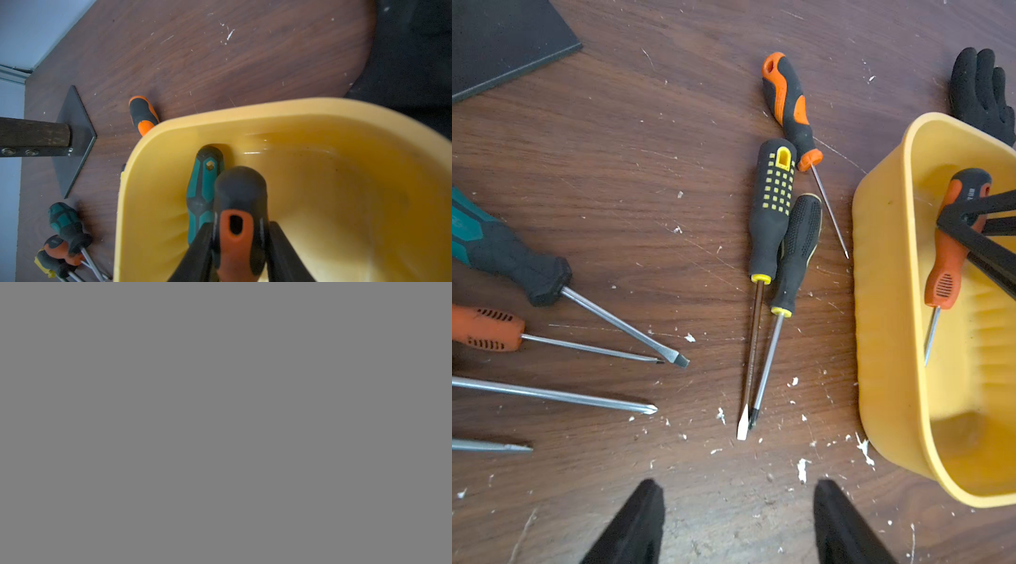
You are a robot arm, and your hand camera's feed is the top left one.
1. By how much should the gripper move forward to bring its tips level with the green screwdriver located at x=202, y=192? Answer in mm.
Around 25 mm.
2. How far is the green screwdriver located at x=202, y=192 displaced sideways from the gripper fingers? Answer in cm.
Left by 2.8 cm.
